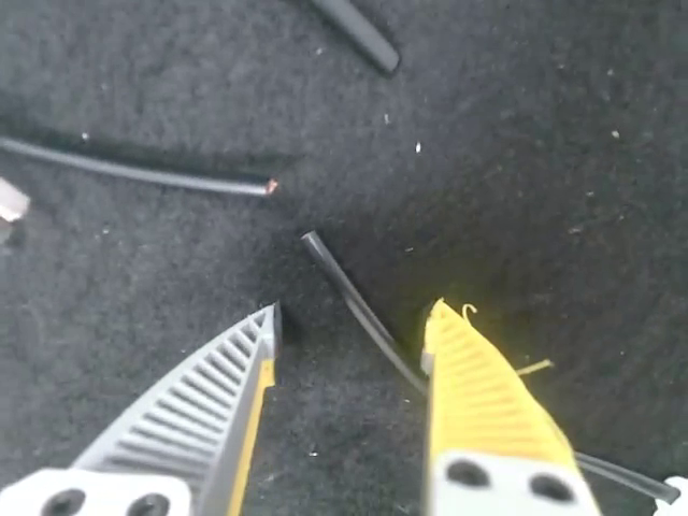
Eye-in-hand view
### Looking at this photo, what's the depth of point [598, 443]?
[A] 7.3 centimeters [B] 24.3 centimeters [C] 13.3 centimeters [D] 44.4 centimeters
C

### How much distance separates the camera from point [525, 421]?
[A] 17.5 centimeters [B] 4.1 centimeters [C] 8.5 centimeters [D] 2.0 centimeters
C

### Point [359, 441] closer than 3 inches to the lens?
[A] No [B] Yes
A

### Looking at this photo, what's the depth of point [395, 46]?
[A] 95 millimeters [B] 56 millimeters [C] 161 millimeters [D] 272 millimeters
A

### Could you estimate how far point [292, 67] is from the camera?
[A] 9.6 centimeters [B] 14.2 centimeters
A

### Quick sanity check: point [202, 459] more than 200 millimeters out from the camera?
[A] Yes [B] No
B

